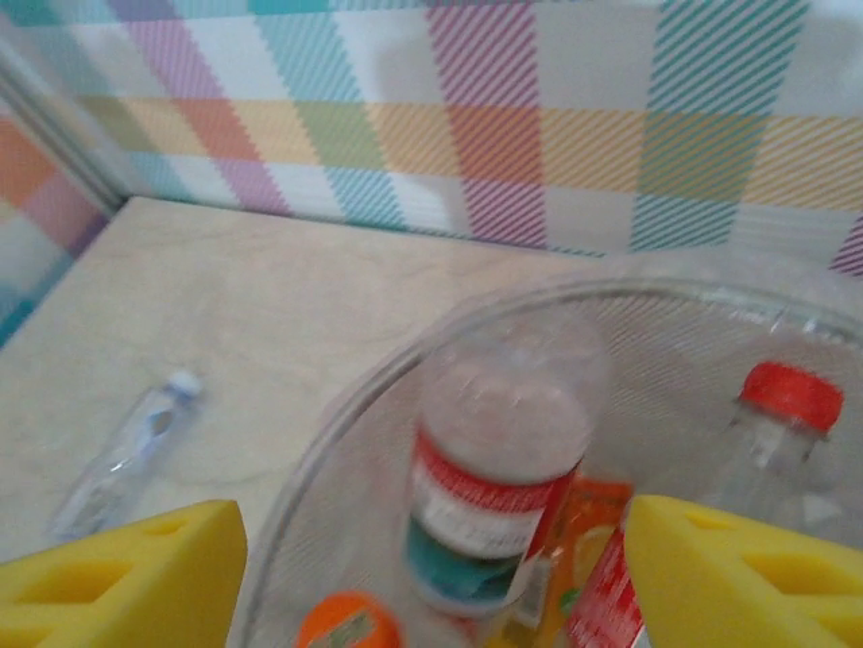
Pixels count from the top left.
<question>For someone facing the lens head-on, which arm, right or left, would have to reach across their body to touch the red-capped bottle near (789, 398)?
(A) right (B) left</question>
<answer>A</answer>
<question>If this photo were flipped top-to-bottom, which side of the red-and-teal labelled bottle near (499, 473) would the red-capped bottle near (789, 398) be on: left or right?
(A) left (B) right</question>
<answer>B</answer>
